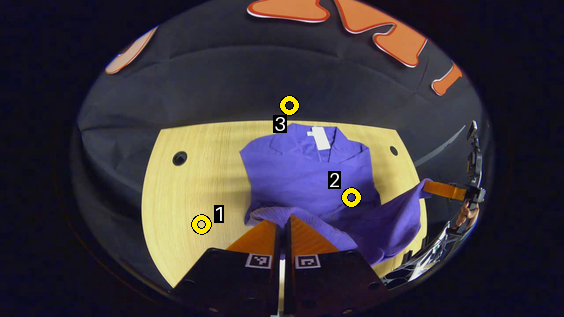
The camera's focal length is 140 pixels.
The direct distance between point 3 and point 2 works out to 0.355 m.
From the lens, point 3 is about 0.387 m away.
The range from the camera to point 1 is 0.284 m.
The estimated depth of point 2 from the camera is 0.358 m.
